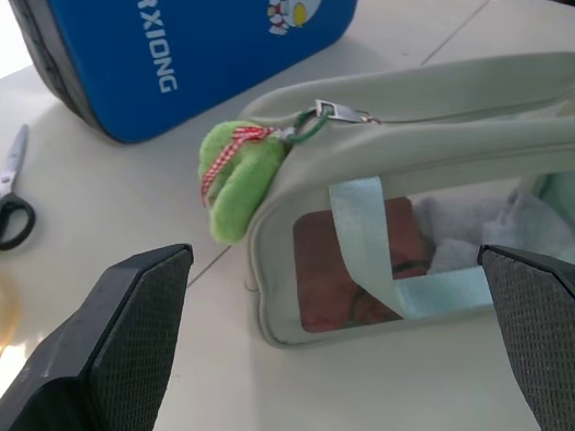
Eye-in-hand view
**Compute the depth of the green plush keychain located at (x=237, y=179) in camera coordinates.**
approximately 19.6 centimeters

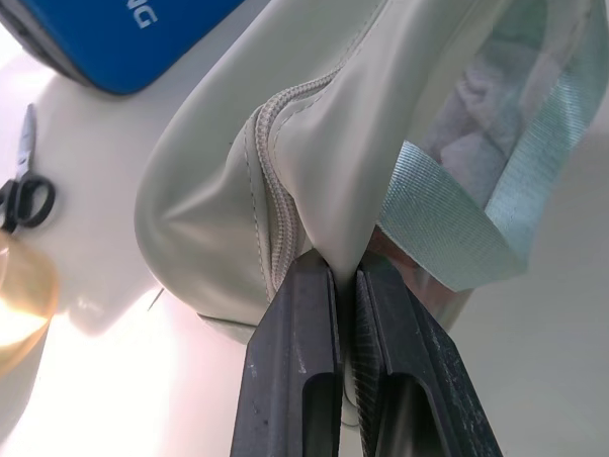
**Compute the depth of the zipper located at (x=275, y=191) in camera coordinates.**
approximately 9.6 centimeters

